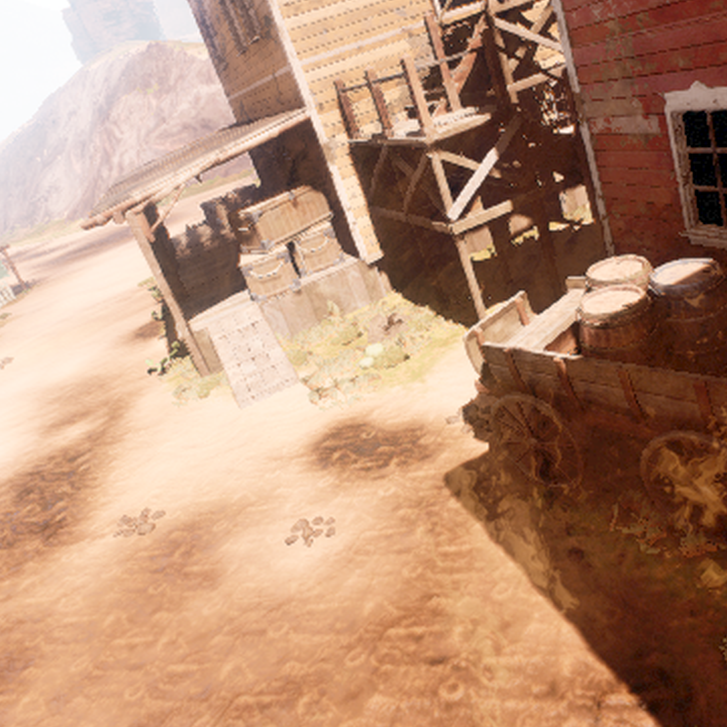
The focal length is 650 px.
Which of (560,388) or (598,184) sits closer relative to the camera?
(560,388)

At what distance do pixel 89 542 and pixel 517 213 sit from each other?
34.7 feet

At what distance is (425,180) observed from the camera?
10181 millimetres

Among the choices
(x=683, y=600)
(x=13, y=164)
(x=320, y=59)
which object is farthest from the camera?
(x=13, y=164)

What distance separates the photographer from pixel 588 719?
4.73 metres

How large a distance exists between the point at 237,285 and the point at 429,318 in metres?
5.38

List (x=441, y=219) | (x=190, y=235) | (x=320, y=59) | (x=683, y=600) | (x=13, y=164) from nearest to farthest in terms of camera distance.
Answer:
1. (x=683, y=600)
2. (x=320, y=59)
3. (x=441, y=219)
4. (x=190, y=235)
5. (x=13, y=164)

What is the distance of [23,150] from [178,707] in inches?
3146

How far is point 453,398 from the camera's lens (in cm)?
915

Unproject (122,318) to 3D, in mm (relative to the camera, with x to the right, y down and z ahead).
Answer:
(-7218, -1507, 20216)

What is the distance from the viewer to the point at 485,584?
240 inches

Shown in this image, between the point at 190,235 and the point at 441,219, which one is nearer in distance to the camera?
the point at 441,219

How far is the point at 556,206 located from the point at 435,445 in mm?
8223

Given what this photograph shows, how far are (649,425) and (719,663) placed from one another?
1837 mm

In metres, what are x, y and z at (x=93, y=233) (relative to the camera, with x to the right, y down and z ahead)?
(-18.72, -9.41, 46.33)

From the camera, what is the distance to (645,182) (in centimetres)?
727

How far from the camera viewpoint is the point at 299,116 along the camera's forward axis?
39.9ft

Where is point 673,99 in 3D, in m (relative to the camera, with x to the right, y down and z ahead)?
(3.25, -2.76, 6.25)

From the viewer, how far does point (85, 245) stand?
41.2m

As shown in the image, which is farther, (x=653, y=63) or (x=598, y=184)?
(x=598, y=184)

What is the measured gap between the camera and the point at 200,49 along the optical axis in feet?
187

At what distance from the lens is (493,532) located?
21.8 ft

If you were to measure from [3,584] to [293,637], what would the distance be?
484cm
